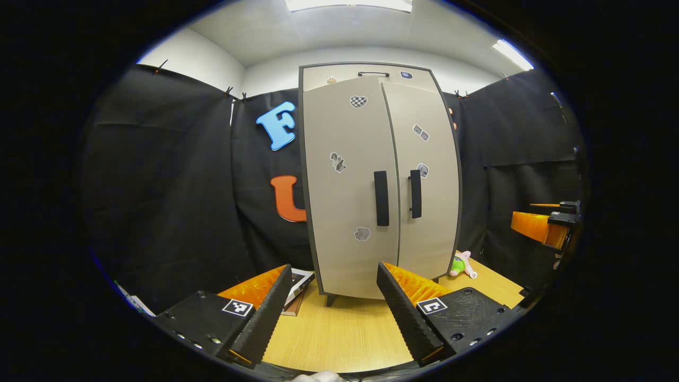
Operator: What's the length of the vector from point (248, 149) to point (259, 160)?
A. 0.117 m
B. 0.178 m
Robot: A. 0.117 m
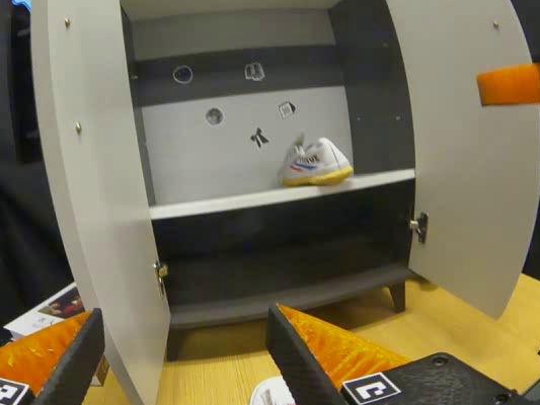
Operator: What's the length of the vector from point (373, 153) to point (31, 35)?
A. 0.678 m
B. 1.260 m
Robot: A. 0.678 m
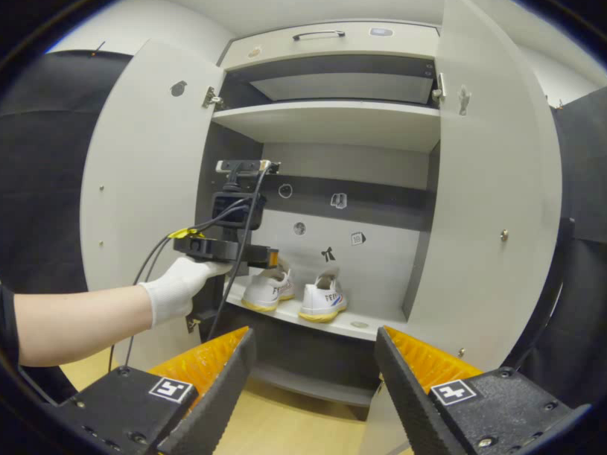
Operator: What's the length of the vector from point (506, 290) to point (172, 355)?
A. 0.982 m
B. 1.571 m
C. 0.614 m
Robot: C. 0.614 m
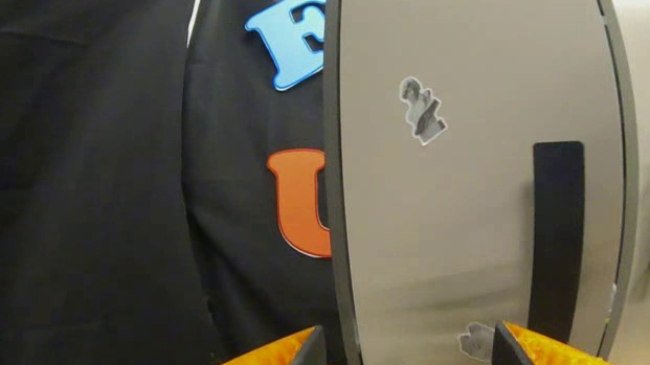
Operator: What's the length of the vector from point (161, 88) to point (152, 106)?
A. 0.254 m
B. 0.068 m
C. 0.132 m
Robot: B. 0.068 m
